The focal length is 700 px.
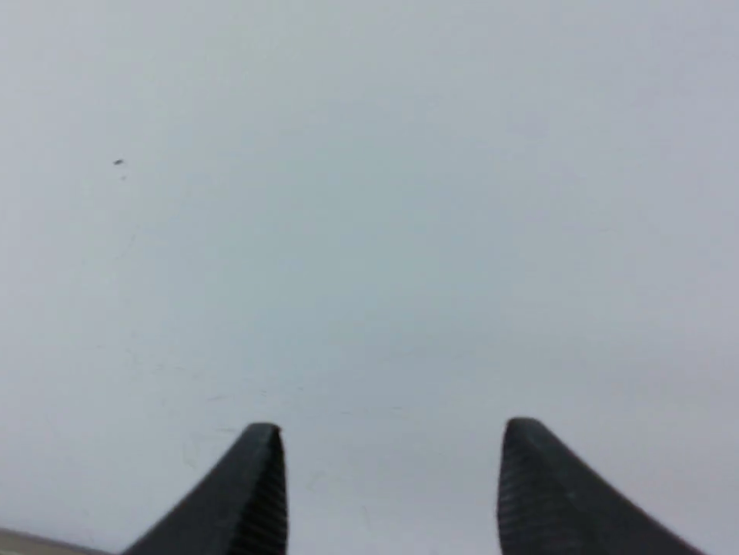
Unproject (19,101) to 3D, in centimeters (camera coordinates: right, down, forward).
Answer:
(-16.6, -8.3, 33.4)

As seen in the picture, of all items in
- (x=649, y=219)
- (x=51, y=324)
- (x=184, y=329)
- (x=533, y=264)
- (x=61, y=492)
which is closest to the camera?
(x=649, y=219)

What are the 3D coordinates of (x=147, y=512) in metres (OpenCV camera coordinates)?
(-0.155, 0.164, 0.485)

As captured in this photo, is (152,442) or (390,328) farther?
(152,442)

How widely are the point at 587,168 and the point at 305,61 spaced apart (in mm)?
124

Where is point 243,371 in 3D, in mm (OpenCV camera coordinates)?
(-70, 52, 385)

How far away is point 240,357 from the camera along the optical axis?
0.381m

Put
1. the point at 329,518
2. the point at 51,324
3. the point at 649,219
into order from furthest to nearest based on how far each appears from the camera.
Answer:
the point at 329,518
the point at 51,324
the point at 649,219

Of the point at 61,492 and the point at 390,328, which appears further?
the point at 61,492

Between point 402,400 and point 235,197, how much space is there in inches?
5.32

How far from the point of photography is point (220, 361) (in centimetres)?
38.6

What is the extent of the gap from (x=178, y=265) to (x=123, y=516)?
0.776 feet

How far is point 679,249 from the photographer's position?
29.2 centimetres

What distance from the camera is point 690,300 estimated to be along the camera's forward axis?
30.2cm

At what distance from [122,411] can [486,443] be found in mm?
224

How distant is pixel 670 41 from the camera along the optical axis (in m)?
0.259

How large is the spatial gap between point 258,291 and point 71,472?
0.770ft

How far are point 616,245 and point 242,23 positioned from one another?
0.182 m

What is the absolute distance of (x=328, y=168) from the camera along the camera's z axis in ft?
1.027

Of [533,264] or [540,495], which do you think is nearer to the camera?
[540,495]

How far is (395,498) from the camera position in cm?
40.8

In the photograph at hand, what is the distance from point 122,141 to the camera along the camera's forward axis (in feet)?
1.088

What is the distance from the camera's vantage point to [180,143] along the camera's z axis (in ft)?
1.067
